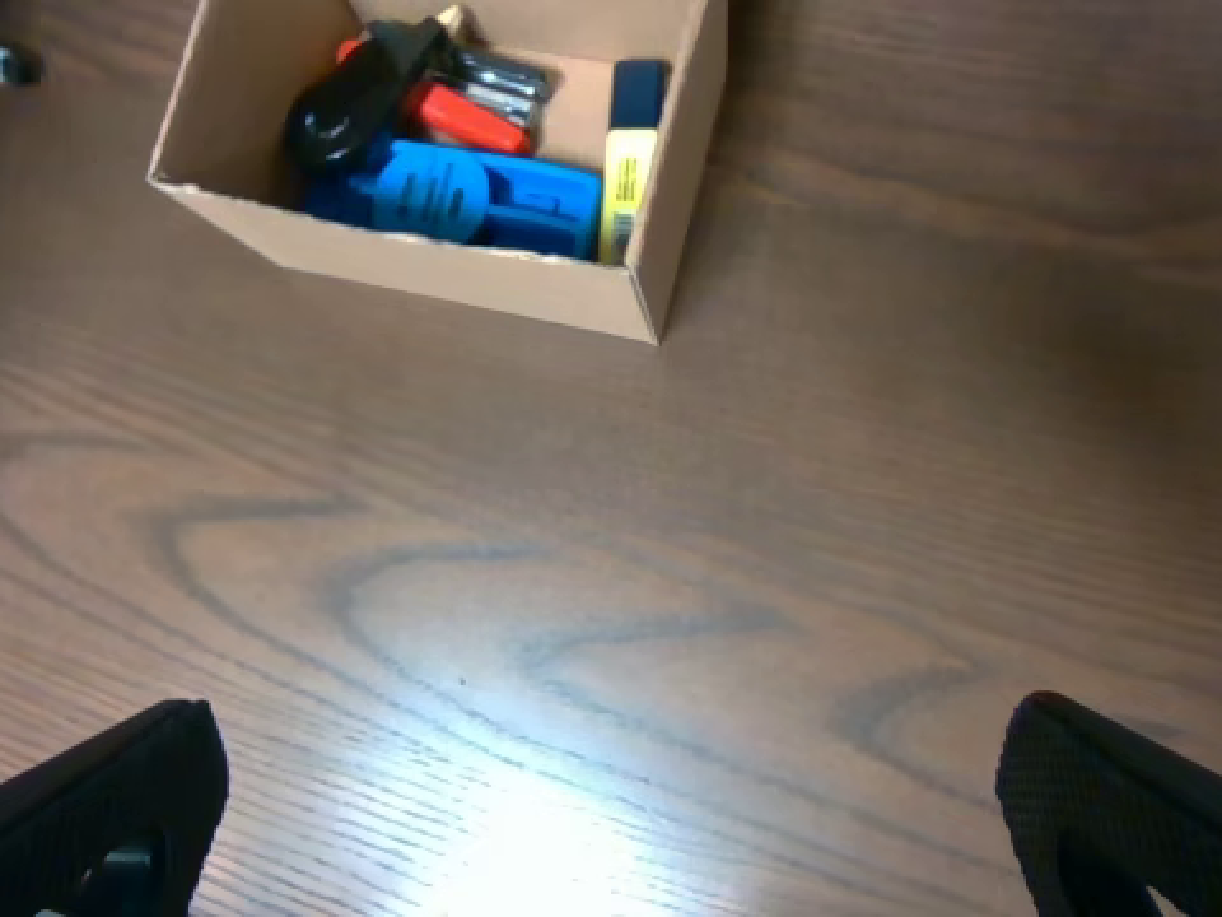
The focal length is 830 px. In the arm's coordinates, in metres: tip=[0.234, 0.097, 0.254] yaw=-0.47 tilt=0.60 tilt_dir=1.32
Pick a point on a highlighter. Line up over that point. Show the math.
Highlighter: pixel (642, 75)
Going straight down, the gripper lands at: (696, 629)
Gap right in the picture ≈ -0.020 m
Gap up in the picture ≈ 0.247 m
Picture right, in the arm's axes = (cos(yaw), sin(yaw)) = (cos(-0.47), sin(-0.47)) = (0.892, -0.453)
Picture up, in the arm's axes = (-sin(yaw), cos(yaw)) = (0.453, 0.892)
Move = gap right · picture right + gap up · picture up = -0.020 · (0.892, -0.453) + 0.247 · (0.453, 0.892) = (0.094, 0.229) m
Goal = tip + move = (0.234, 0.097) + (0.094, 0.229) = (0.328, 0.326) m
Distance to move = √(0.094² + 0.229²) = 0.248 m
Lined up to begin with (within 0.02 m)? 0.248 ≥ 0.02, so no
